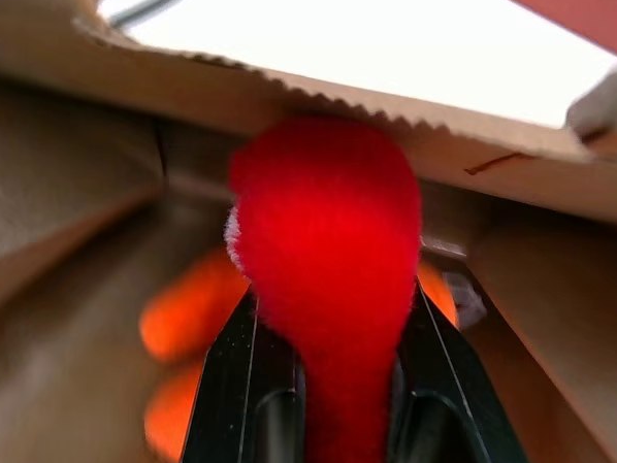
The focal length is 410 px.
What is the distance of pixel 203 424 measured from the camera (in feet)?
0.181

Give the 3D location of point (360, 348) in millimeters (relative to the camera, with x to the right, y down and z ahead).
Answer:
(8, 18, 62)

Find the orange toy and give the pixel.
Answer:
(182, 319)

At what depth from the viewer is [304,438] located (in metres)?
0.064

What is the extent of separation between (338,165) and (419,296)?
29mm

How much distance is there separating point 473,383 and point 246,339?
0.035 meters

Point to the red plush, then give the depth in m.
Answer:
(327, 246), 0.058 m

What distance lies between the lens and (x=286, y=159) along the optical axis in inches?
2.57

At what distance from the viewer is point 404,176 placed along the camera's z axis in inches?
2.69

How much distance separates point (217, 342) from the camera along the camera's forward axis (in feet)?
0.209

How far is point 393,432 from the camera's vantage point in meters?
0.064

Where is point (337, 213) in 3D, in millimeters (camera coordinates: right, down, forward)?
(4, -3, 60)

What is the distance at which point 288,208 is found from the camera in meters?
0.064

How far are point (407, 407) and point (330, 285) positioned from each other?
0.021 meters

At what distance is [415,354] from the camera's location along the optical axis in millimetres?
63

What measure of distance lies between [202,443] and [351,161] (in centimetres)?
4.6
